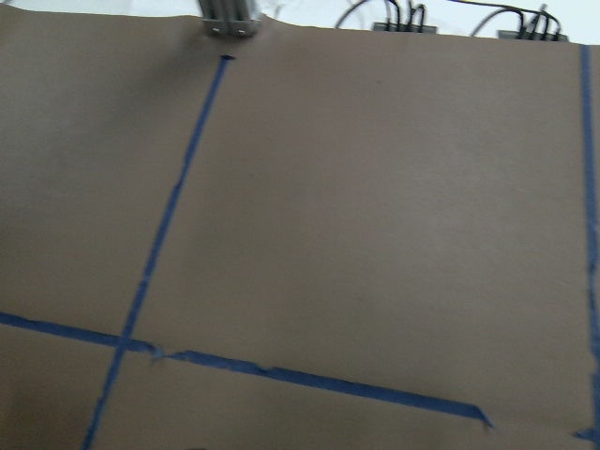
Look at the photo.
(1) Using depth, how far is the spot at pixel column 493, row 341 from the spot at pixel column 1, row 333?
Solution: 44.2 centimetres.
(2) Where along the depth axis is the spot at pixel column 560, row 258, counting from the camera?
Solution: 38.2 centimetres.
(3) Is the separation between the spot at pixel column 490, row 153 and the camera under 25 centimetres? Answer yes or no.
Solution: No.
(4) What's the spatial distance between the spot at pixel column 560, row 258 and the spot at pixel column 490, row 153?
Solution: 11.6 centimetres.
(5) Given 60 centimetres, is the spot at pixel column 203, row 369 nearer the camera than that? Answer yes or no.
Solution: Yes.
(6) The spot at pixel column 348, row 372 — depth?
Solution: 36.4 centimetres.
